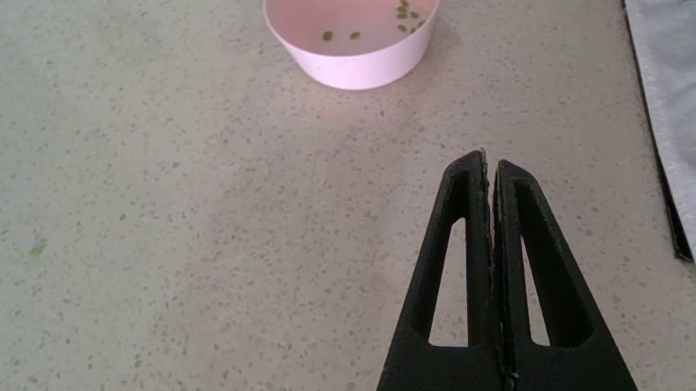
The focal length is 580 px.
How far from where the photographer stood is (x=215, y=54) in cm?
42.2

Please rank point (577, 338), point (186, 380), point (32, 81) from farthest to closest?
1. point (32, 81)
2. point (186, 380)
3. point (577, 338)

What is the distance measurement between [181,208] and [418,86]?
16.7 cm

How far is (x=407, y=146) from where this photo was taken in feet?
1.177

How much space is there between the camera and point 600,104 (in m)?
0.357

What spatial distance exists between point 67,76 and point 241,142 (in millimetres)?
144

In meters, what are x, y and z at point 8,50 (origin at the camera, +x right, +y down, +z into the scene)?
(-0.240, -0.104, 0.451)

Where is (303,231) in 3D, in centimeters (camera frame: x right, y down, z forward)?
(-2.4, 2.1, 33.6)

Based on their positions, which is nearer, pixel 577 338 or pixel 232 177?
pixel 577 338

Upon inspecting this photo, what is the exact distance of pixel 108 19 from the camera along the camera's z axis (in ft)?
1.493

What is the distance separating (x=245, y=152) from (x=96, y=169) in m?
0.092

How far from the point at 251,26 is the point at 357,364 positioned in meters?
0.263

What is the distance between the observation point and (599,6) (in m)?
0.404

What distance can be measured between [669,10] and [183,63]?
0.340m

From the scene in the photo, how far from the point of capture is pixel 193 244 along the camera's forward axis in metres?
0.342

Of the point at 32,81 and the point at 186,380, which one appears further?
the point at 32,81

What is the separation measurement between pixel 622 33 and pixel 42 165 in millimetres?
393

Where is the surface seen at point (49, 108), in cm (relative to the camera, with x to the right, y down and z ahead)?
(-19.6, -5.8, 41.5)

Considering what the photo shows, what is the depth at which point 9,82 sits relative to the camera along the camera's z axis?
43.3 centimetres

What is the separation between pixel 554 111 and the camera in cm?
36.0

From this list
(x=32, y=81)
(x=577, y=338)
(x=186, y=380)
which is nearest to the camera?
(x=577, y=338)

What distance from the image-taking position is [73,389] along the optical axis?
12.18 inches
